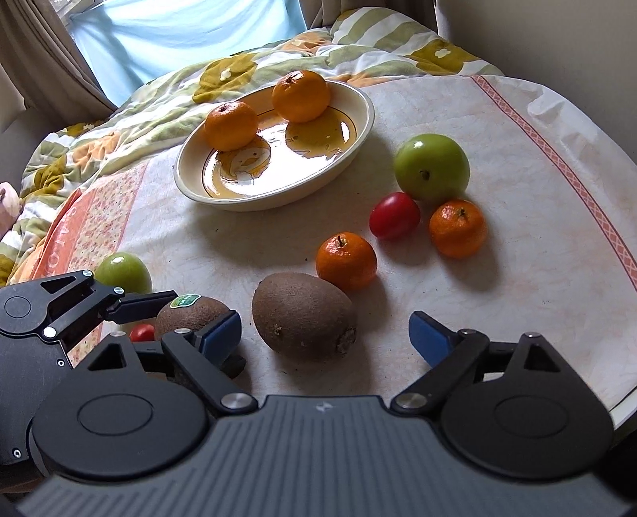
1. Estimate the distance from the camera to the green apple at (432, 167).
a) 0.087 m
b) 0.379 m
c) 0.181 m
c
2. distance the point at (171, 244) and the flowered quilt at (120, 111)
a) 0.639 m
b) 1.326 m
b
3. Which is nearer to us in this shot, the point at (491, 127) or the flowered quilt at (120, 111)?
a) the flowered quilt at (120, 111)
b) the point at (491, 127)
b
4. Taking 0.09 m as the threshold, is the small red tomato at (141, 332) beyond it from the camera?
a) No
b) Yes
b
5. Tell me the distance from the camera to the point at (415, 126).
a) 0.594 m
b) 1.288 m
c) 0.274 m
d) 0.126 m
c
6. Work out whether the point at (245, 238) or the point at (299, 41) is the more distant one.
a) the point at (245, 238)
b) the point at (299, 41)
b
